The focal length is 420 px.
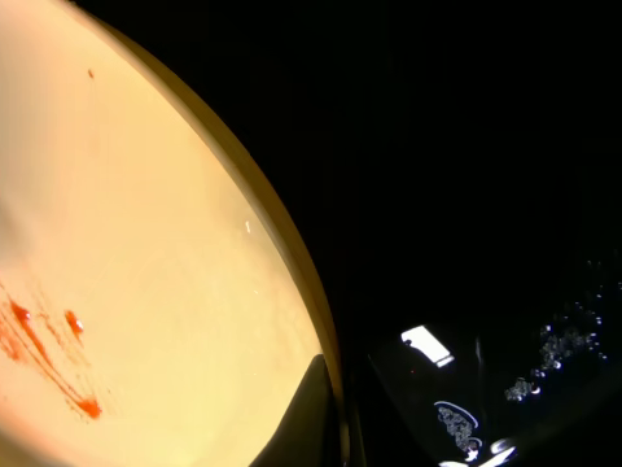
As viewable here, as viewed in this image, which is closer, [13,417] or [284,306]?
[284,306]

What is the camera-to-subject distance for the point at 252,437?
123mm

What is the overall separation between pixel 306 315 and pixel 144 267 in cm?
4.6

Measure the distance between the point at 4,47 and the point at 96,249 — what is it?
2.06 inches

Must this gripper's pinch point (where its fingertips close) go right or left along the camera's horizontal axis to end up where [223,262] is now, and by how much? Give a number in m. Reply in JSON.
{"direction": "left", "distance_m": 0.025}

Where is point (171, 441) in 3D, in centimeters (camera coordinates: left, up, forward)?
(4.5, -6.7, 13.6)

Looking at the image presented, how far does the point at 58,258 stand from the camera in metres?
0.121

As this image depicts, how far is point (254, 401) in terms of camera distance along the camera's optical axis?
0.118 metres

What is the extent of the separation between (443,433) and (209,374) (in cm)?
6.6

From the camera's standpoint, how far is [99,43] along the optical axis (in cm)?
9.2

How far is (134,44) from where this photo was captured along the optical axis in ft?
0.302

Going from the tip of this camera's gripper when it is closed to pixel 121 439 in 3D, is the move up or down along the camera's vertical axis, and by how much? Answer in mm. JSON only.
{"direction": "down", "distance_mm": 34}

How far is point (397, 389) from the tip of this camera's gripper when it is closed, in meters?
0.023

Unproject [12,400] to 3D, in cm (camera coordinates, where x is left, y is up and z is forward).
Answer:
(10.7, -6.0, 15.4)

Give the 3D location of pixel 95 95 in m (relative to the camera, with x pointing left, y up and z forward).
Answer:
(0.050, 0.032, 0.098)

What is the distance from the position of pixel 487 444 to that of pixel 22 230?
0.140 metres

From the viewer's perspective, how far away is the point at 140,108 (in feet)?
0.315

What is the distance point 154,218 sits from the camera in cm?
10.6

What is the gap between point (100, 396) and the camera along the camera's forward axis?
0.456 ft

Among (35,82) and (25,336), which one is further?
(25,336)

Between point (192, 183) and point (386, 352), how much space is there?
0.062 metres

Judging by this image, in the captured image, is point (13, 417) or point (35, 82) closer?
point (35, 82)

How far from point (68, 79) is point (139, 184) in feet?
0.093

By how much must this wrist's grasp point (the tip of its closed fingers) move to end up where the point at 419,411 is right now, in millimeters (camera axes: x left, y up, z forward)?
(-25, -13, 16)

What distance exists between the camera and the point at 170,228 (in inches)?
4.16
